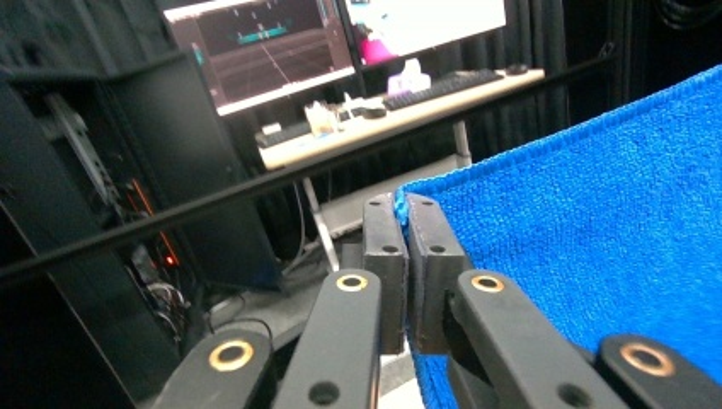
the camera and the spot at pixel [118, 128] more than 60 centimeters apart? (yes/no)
Yes.
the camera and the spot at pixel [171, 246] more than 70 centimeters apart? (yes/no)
Yes.
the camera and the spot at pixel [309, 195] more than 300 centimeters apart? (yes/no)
No.
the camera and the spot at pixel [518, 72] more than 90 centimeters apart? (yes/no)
Yes.
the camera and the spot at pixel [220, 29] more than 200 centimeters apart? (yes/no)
No.
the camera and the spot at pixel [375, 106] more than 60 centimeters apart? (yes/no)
Yes.
